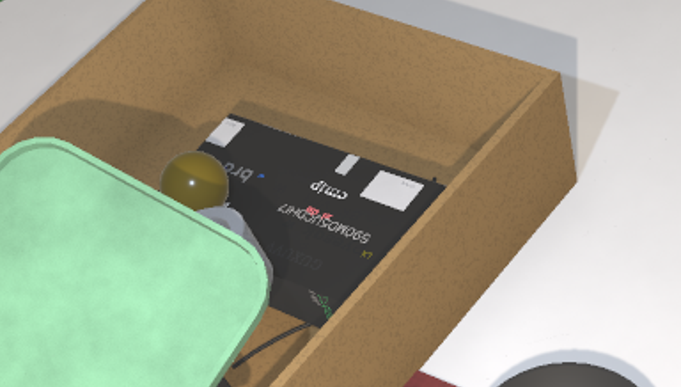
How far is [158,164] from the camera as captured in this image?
1301 mm

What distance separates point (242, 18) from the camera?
1315mm

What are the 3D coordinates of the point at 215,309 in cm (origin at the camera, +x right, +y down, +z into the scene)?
(-8.7, 8.1, 97.0)

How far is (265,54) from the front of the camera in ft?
4.372

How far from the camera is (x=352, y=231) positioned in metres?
1.104

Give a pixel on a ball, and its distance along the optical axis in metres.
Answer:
(195, 180), 1.114 metres

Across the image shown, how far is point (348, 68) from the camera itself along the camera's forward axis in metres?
1.256

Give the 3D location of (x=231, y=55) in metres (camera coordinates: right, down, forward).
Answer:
(-0.107, -0.134, 1.377)

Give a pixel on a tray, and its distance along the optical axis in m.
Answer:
[39,366], 0.971 m

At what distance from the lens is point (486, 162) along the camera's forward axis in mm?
1043

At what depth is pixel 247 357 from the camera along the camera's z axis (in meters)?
1.109

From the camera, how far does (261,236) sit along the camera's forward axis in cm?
112.4
